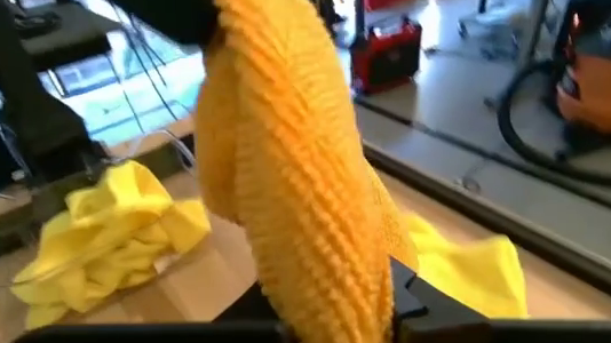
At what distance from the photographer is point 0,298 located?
425mm

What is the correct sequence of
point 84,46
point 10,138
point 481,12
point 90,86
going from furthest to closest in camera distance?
point 481,12 → point 90,86 → point 84,46 → point 10,138

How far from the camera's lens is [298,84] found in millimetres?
68

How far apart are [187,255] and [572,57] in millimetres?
2244

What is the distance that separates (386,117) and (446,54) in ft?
3.861

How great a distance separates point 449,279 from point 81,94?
3.723 metres

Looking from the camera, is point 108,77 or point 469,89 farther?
point 108,77

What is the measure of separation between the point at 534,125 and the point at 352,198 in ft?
7.966

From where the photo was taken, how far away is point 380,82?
2695 millimetres

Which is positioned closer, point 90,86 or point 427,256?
point 427,256

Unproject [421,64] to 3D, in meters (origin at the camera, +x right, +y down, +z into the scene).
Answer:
(0.945, -0.872, 3.077)

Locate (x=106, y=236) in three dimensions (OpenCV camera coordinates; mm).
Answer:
(-207, 67, 377)

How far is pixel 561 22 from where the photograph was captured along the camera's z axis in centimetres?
215.3

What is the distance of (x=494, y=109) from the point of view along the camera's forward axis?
7.820 feet

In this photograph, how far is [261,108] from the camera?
0.217ft

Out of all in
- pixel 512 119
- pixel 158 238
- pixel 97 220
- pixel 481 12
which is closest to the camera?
pixel 97 220

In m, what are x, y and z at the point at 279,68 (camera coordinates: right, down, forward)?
(-0.005, -0.018, 0.067)

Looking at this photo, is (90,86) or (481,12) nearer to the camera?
(90,86)

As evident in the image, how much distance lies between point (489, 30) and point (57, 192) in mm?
3705

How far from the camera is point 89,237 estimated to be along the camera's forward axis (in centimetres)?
37.6

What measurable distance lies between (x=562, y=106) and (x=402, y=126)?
33.34 inches

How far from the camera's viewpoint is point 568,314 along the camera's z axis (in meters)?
0.344

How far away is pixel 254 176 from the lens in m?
0.067
